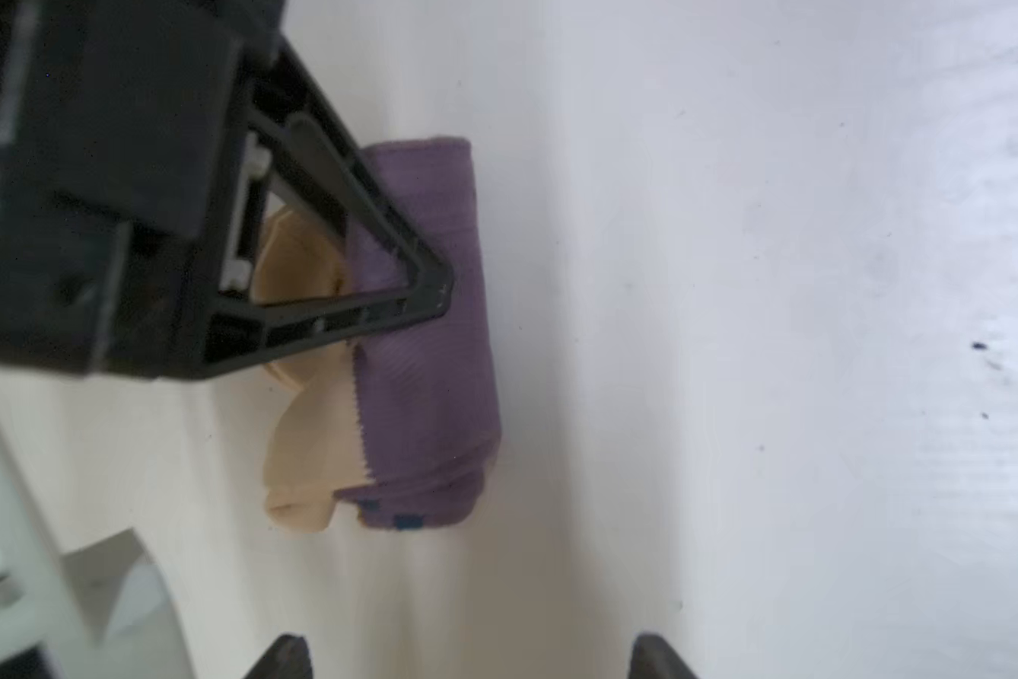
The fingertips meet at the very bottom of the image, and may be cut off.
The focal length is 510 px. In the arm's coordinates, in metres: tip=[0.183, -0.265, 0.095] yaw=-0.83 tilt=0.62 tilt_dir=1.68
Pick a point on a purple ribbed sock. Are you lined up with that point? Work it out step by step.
Purple ribbed sock: at (424, 367)
Spot straight below the gripper: (592, 514)
Gap right in the picture ≈ -0.038 m
Gap up in the picture ≈ 0.047 m
Picture right, in the arm's axes = (cos(yaw), sin(yaw)) = (cos(-0.83), sin(-0.83)) = (0.675, -0.738)
Picture up, in the arm's axes = (-sin(yaw), cos(yaw)) = (0.738, 0.675)
Move = gap right × picture right + gap up × picture up = -0.038 × (0.675, -0.738) + 0.047 × (0.738, 0.675) = (0.009, 0.060) m
Goal = tip + move = (0.183, -0.265) + (0.009, 0.060) = (0.192, -0.205) m
Length of the move = √(0.009² + 0.060²) = 0.061 m
Lined up (within 0.02 m)? 0.061 ≥ 0.02, so no
